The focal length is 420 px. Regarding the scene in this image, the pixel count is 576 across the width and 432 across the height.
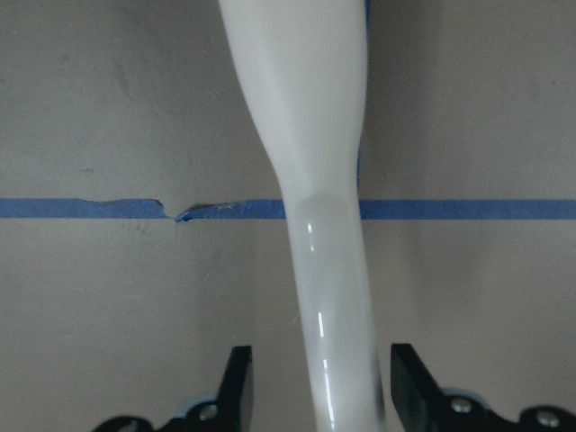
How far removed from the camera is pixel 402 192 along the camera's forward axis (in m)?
0.18

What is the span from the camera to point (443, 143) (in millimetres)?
175

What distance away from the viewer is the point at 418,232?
0.636 ft

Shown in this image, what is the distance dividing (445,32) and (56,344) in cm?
24.5

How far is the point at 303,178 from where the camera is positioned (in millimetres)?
124

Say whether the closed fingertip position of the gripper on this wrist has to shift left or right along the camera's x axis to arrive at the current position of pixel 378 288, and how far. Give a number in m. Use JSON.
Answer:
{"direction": "right", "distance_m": 0.032}

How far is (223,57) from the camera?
0.16 m

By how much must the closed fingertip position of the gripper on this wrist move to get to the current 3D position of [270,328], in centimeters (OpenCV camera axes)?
(-2.2, 0.1, 6.1)

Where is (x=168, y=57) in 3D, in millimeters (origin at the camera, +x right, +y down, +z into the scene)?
(-47, -63, 162)

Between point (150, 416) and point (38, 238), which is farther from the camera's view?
point (150, 416)

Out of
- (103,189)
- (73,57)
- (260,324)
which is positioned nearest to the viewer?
(73,57)

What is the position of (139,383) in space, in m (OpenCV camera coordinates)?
(-0.087, 0.096, 0.242)

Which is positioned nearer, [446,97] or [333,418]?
[333,418]

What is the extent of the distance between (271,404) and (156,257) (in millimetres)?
114

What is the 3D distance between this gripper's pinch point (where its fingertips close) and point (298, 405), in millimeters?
101

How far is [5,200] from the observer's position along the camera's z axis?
192 millimetres

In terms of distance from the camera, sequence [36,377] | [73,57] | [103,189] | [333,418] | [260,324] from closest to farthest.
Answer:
[333,418]
[73,57]
[103,189]
[260,324]
[36,377]

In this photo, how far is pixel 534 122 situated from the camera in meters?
0.17

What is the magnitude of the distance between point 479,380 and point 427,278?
0.08 metres

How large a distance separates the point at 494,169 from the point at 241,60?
0.12 meters

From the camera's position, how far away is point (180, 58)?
0.16 metres

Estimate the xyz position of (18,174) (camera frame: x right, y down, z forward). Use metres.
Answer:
(-0.121, -0.019, 0.186)

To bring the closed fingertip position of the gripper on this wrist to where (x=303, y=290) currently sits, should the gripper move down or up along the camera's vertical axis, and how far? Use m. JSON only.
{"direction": "up", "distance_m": 0.035}

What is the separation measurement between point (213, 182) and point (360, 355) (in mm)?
97

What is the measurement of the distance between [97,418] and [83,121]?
18.6cm

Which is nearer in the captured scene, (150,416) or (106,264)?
(106,264)

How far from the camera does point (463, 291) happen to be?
0.682 feet
